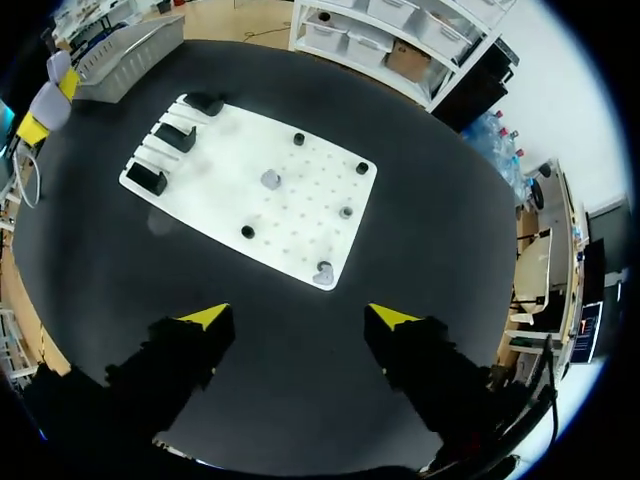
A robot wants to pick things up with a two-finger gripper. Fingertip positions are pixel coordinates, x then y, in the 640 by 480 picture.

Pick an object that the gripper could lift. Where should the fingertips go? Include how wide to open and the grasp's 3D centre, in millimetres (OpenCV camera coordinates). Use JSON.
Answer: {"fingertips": [[251, 188], [287, 187]], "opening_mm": 36, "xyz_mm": [-38, -45, 205]}

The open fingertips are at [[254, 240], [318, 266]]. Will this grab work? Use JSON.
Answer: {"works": false, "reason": "finger_hits_object"}

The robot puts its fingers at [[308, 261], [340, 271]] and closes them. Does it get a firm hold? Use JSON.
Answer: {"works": true}

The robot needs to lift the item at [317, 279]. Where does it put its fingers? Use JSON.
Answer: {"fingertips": [[319, 251], [321, 295]]}

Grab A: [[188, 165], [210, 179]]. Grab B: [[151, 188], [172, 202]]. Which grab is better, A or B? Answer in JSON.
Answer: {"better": "B", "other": "misses"}

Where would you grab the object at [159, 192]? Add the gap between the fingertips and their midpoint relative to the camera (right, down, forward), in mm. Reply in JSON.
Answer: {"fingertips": [[160, 205], [169, 174]], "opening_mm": 37, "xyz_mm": [-153, -47, 187]}

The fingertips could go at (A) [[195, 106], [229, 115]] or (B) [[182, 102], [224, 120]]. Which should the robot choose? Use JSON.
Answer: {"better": "B", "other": "finger_hits_object"}

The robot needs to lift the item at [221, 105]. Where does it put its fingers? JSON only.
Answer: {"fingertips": [[184, 125], [217, 91]]}

